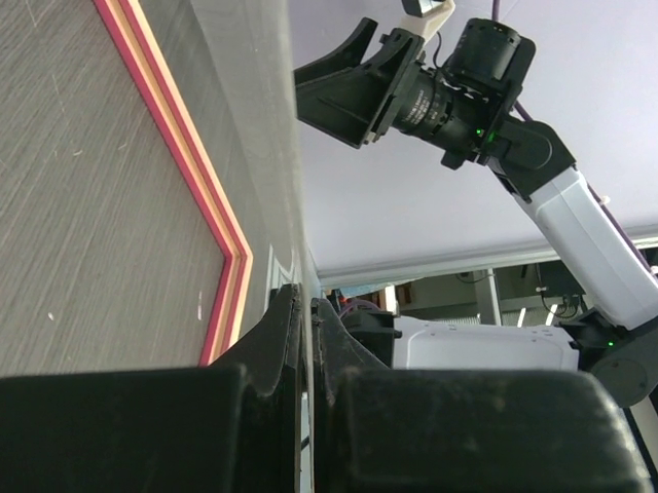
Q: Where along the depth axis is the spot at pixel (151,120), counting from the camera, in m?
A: 0.34 metres
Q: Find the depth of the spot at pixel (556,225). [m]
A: 0.44 metres
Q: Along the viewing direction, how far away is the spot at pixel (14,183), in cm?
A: 20 centimetres
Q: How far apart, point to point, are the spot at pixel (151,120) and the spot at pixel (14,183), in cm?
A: 15 centimetres
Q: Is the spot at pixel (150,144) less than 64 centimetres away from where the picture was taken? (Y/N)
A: Y
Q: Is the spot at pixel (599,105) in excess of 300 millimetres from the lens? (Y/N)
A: Y
